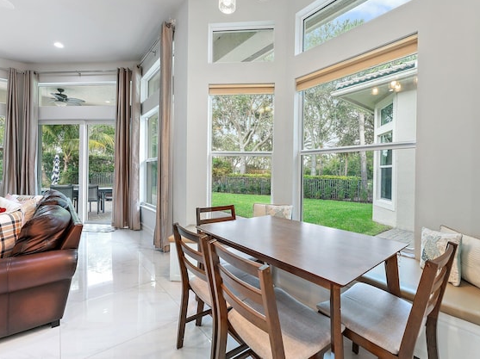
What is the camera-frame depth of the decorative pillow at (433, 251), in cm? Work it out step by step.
Edges: (454, 232), (454, 286)
Real size across the line of sight: about 36.1 cm
Apparent size = 286 - 232 = 54 px
Focal length: about 250 px
Distance = focal length * real size / apparent size = 250 * 36.1 / 54 = 167.1 cm
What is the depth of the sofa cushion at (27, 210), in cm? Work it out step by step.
Edges: (5, 197), (42, 197)
Real size across the line of sight: about 35.3 cm
Apparent size = 42 - 5 = 37 px
Distance = focal length * real size / apparent size = 250 * 35.3 / 37 = 238.5 cm
